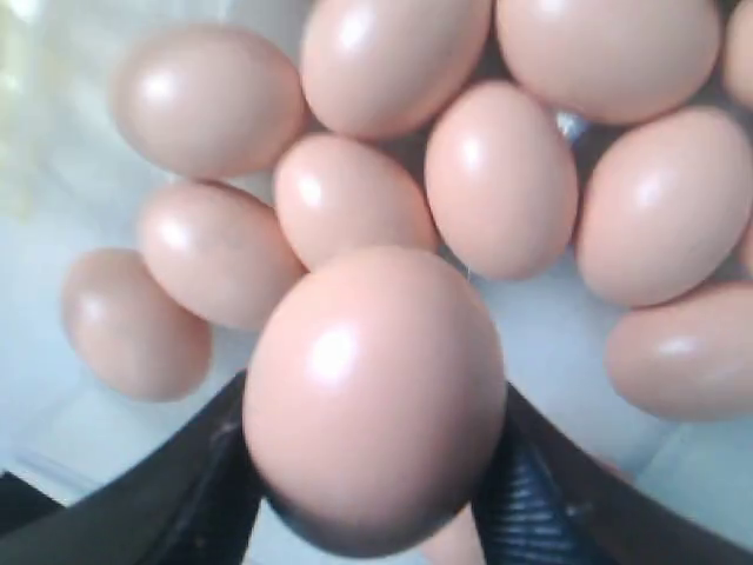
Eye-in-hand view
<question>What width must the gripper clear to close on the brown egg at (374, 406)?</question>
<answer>approx. 44 mm</answer>
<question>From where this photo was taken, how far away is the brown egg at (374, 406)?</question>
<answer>approx. 83 mm</answer>
